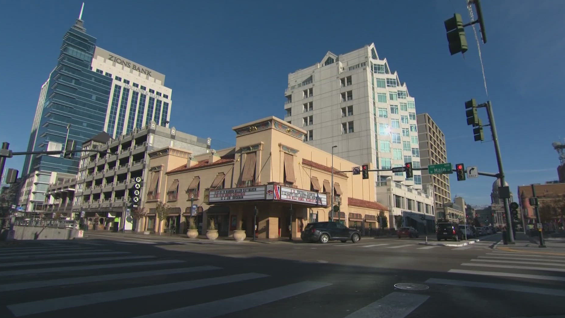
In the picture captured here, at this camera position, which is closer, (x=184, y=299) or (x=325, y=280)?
(x=184, y=299)

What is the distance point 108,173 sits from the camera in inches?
2086

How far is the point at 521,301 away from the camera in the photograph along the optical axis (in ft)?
16.6

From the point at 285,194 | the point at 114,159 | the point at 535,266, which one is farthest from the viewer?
the point at 114,159

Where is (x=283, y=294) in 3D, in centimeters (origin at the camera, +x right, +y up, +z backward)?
(2, -244, -546)

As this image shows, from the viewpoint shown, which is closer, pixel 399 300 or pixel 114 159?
pixel 399 300

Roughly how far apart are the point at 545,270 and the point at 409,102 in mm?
64564

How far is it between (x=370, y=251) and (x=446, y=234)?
17.4m

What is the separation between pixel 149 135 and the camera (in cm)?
4560

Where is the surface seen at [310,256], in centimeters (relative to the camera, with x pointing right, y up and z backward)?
(111, -384, -1195)

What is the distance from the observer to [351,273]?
7.78 meters

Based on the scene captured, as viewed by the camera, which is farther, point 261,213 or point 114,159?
point 114,159

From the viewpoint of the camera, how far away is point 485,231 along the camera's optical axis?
58.5 m

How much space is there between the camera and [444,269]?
333 inches

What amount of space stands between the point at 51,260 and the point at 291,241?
19391mm

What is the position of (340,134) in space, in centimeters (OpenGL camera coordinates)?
(1134, 479, -5937)

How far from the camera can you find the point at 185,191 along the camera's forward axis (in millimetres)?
36661

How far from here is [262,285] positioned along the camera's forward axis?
6164 millimetres

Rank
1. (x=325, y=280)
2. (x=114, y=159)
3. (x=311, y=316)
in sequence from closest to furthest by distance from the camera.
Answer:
(x=311, y=316) < (x=325, y=280) < (x=114, y=159)

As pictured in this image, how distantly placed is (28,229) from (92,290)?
108 ft

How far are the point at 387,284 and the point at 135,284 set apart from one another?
5088 mm

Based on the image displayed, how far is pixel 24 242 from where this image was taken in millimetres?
15513

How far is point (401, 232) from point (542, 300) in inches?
1429
